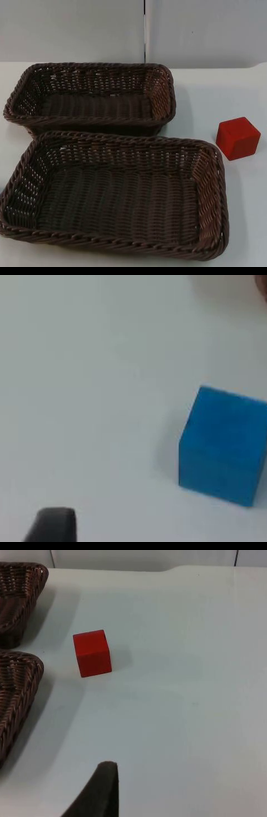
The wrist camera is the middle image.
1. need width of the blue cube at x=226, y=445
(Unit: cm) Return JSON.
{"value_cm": 5.1}
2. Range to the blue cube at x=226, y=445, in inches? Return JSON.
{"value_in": 16.6}
